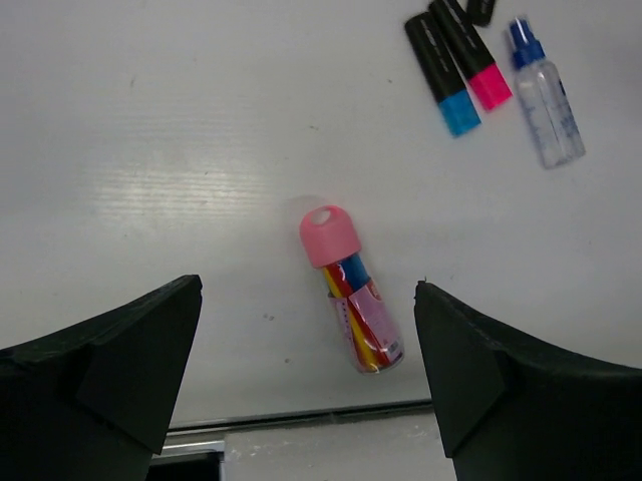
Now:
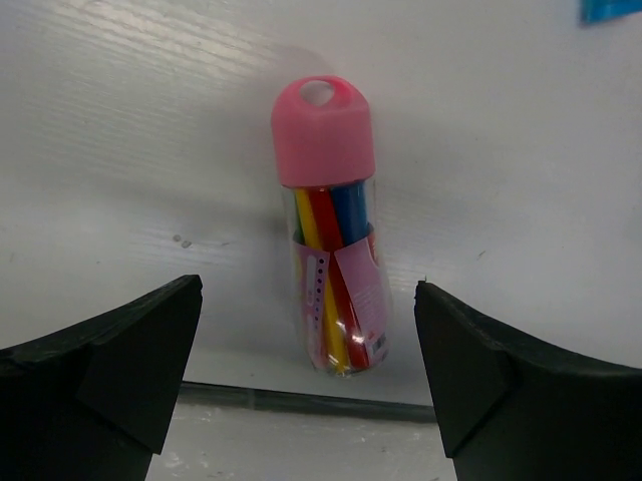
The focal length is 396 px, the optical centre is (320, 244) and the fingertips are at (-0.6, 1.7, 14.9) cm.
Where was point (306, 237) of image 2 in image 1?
[333, 293]
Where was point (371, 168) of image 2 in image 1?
[358, 246]
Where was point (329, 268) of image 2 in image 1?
[348, 306]
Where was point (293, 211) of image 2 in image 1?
[324, 281]
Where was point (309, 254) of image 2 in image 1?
[336, 301]
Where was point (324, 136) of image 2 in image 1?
[329, 237]
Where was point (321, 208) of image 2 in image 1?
[336, 275]
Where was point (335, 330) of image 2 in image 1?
[363, 344]
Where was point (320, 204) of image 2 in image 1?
[335, 273]
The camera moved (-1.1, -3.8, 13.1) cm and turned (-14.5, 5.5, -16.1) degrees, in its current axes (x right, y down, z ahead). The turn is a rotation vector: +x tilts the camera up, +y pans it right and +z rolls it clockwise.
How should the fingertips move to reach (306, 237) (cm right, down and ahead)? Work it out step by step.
In image 1: (333, 293)
Lens distortion: small
Corrected for the turn = (333, 293) rotated by (14.5, -5.5, 16.1) degrees = (295, 190)
Disparity in y = 190 − 237 = -47 px
Pixels from centre = 190 − 244 = -54 px
Depth = (focal length × move down − pixels from centre × move ahead) / disparity = (396 × (-3.8) − (-54) × 13.1) / (-47) = (-1504.8 − (-707.4)) / (-47) = -797.4 / (-47) = 17.0 cm
Right of the camera = (x − centre x) × depth / focal length = (306 − 320) × 17.0 / 396 = -0.6 cm
Down from the camera = (y − centre y) × depth / focal length = (237 − 244) × 17.0 / 396 = -0.3 cm
From the fingertips = (right, down, depth) − fingertips = (-0.6, -0.3, 17.0) − (-0.6, 1.7, 14.9) = (0.0, -2.0, 2.1) cm
Between the fingers? no
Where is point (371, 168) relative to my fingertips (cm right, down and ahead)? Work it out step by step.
In image 1: (358, 246)
Lens distortion: small
Corrected for the turn = (358, 246) rotated by (14.5, -5.5, 16.1) degrees = (333, 151)
Disparity in x = 333 − 371 = -38 px
Pixels from centre = 333 − 320 = 13 px
Depth = (focal length × move right − pixels from centre × move ahead) / disparity = (396 × (-1.1) − 13 × 13.1) / (-38) = (-435.6 − 170.3) / (-38) = -605.9 / (-38) = 15.9 cm
Right of the camera = (x − centre x) × depth / focal length = (371 − 320) × 15.9 / 396 = 2.0 cm
Down from the camera = (y − centre y) × depth / focal length = (168 − 244) × 15.9 / 396 = -3.1 cm
From the fingertips = (right, down, depth) − fingertips = (2.0, -3.1, 15.9) − (-0.6, 1.7, 14.9) = (2.6, -4.8, 1.0) cm
Between the fingers? no
